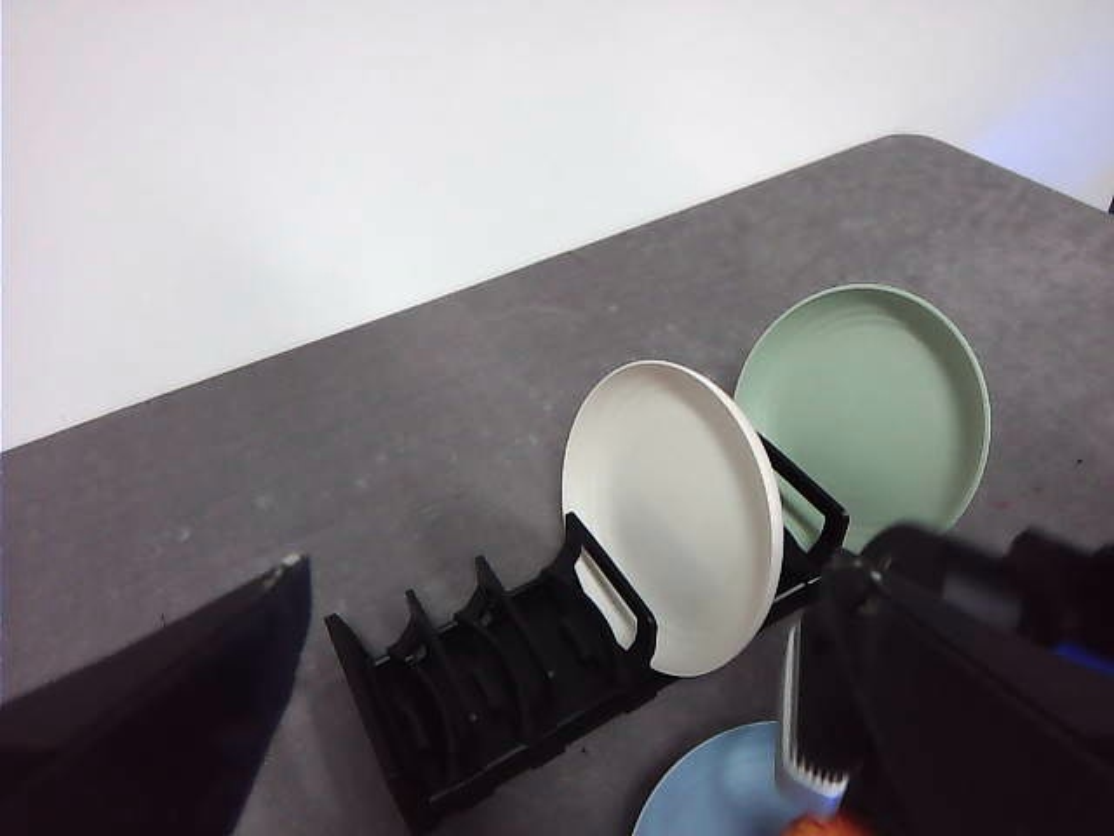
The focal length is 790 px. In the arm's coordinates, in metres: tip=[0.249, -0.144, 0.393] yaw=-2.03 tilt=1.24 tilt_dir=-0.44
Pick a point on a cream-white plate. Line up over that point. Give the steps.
Cream-white plate: pixel (669, 514)
Spot straight below the gripper: below the picture
Error right in the picture: about 0.047 m
Error up in the picture: about 0.281 m
Picture right, in the arm's axes = (cos(yaw), sin(yaw)) = (cos(-2.03), sin(-2.03)) = (-0.443, -0.896)
Picture up, in the arm's axes = (-sin(yaw), cos(yaw)) = (0.896, -0.443)
Move = error right * picture right + error up * picture up = 0.047 * (-0.443, -0.896) + 0.281 * (0.896, -0.443) = (0.231, -0.167) m
Goal = tip + move = (0.249, -0.144) + (0.231, -0.167) = (0.480, -0.311) m
Length of the move = sqrt(0.231^2 + (-0.167)^2) = 0.285 m
Lined up to begin with (within 0.02 m)? 0.285 >= 0.02, so no
